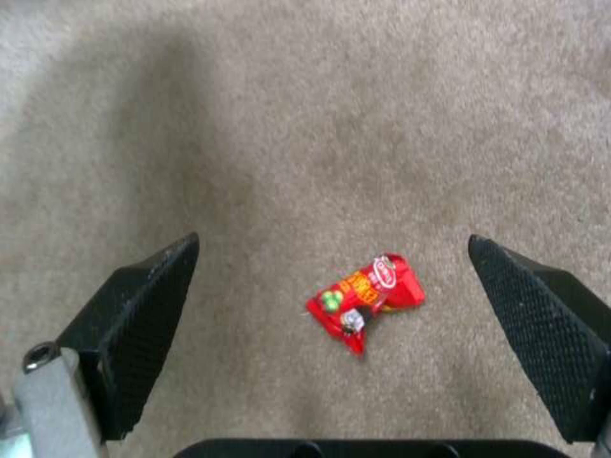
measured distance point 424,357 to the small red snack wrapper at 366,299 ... 0.051 metres
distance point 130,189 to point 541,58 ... 0.376 metres
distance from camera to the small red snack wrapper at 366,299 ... 0.223 metres
